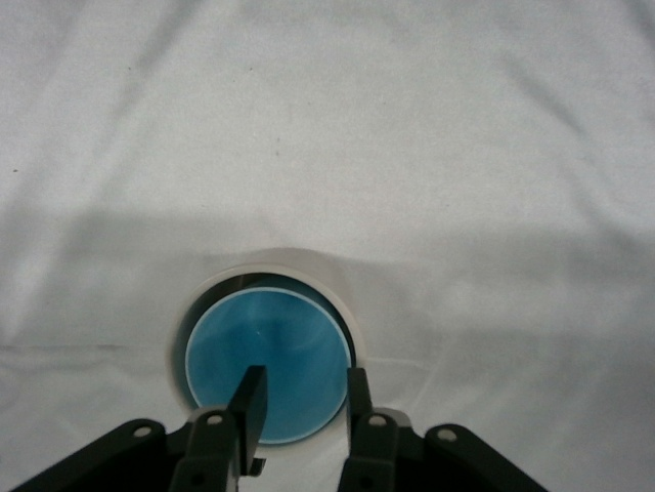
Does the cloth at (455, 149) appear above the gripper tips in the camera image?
Yes.
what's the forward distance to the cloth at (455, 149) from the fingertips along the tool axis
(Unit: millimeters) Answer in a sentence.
Along the tool axis, the cloth at (455, 149) sits beyond the tool tip by 94 mm.
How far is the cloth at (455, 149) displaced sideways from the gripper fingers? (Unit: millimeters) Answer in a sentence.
The left/right gap between the gripper fingers and the cloth at (455, 149) measures 88 mm to the right.
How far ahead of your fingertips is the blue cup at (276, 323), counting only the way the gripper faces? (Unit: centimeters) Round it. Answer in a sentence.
Along the tool axis, the blue cup at (276, 323) sits beyond the tool tip by 5 cm.
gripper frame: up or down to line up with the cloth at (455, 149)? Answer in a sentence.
In the gripper's own frame, the vertical direction toward the cloth at (455, 149) is up.
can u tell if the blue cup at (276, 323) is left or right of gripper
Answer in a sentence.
With respect to the fingers, the blue cup at (276, 323) is located on the left.
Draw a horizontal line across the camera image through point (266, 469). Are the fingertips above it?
Yes.
